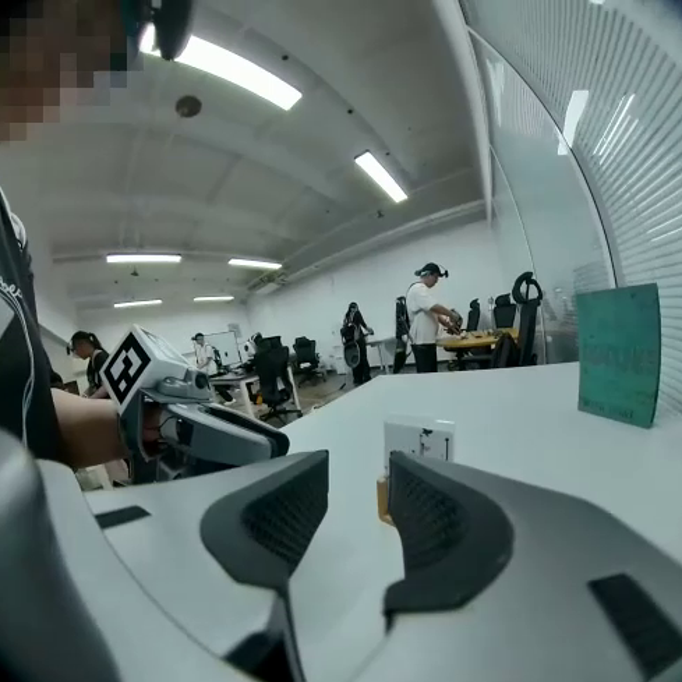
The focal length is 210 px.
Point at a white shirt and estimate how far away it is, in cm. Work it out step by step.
Location: (419, 301)
Edges: (421, 283), (421, 343)
Size in pixels = 343 - 283 = 60 px
Actual size ≈ 66.0 cm
Depth = focal length · actual size / size in pixels = 210 · 66.0 / 60 = 231.0 cm
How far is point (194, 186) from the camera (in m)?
2.23
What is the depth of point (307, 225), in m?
4.33
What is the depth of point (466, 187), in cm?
302.5
